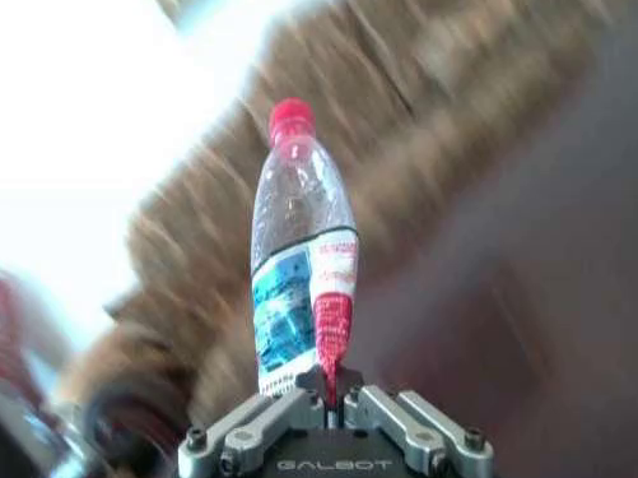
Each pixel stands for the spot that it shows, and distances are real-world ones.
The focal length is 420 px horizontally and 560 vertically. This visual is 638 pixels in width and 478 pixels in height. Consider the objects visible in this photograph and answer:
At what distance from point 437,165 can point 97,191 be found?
1.655 meters

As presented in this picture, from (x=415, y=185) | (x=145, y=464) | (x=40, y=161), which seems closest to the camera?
(x=415, y=185)

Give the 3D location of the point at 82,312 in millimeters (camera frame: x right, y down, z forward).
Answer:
(-1232, 288, 2083)

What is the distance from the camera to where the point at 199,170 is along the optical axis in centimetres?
175.2

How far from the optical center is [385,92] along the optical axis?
1685mm

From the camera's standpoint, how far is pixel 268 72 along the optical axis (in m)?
1.737

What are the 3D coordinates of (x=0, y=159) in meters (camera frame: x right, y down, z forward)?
(-1.560, -0.290, 1.945)

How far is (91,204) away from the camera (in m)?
2.004

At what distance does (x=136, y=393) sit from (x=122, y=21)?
134.2 cm

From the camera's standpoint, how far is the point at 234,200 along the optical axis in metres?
1.735

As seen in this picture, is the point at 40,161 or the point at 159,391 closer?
the point at 159,391

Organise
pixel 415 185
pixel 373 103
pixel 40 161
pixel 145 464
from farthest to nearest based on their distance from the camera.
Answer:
pixel 40 161, pixel 373 103, pixel 145 464, pixel 415 185

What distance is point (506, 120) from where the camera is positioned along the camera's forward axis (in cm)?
114.0

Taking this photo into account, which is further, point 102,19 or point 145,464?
point 102,19

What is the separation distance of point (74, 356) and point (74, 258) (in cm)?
40.1

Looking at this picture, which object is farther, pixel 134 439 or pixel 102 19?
pixel 102 19

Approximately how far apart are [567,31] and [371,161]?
0.687m

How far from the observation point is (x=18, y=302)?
2048 mm

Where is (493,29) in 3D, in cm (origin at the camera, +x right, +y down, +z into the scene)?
(53.1, -47.7, 129.2)

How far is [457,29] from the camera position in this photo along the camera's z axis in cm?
139.7

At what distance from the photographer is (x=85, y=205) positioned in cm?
200.4

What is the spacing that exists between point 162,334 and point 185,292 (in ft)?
0.540

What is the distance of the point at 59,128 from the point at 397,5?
1.621m
